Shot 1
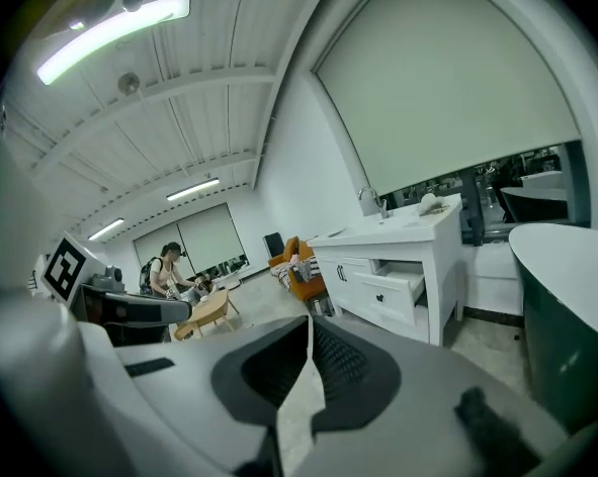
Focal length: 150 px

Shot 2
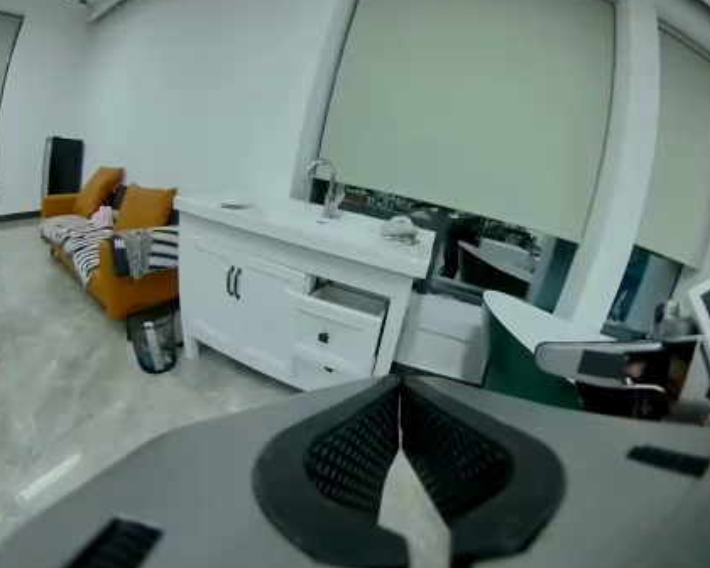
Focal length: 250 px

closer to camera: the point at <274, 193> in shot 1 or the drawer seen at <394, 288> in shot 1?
drawer seen at <394, 288> in shot 1

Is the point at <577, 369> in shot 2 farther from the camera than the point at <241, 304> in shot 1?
no

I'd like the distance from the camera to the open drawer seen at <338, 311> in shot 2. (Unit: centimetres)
71.4

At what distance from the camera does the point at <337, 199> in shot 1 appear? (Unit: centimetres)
155.6

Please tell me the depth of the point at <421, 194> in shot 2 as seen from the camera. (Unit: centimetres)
127.6

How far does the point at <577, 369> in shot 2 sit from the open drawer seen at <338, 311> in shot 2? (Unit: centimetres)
60.5

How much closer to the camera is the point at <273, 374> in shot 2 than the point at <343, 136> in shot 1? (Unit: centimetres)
22.5

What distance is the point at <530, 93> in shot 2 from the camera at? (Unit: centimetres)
92.0

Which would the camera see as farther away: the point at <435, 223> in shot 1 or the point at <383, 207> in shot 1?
point at <383, 207> in shot 1

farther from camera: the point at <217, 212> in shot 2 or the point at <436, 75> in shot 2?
point at <436, 75> in shot 2

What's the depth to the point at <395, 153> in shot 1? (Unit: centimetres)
97.5

